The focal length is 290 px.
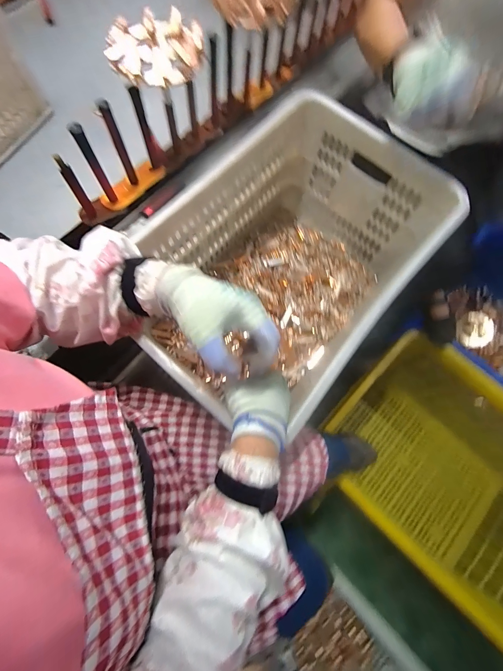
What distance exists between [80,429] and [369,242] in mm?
675

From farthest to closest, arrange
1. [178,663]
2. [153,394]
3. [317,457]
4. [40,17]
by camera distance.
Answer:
[40,17] → [153,394] → [317,457] → [178,663]

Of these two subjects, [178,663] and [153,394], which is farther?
[153,394]

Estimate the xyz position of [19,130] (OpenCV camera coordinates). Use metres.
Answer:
(-0.473, -0.418, 0.591)

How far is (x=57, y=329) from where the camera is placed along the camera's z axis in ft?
1.07

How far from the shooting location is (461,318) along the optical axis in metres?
1.21

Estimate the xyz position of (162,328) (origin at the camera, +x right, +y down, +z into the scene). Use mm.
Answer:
(-190, -15, 617)

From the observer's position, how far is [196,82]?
0.51 m

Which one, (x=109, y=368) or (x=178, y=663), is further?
(x=109, y=368)

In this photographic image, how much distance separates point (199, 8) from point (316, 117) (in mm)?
632

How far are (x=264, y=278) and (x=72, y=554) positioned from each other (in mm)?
559

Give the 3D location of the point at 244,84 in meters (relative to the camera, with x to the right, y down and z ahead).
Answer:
(-0.016, -0.539, 0.623)

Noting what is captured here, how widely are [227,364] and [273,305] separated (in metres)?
0.35

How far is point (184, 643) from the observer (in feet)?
0.77

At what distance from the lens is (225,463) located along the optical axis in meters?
0.31

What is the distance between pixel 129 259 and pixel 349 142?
475 mm

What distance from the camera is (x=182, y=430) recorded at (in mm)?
449

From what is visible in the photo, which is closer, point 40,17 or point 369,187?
point 369,187

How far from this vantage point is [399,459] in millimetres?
1253

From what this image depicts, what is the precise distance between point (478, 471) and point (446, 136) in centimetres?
126.1

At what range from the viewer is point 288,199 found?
0.75 m

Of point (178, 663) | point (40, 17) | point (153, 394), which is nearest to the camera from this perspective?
point (178, 663)

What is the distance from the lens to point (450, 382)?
3.783 ft
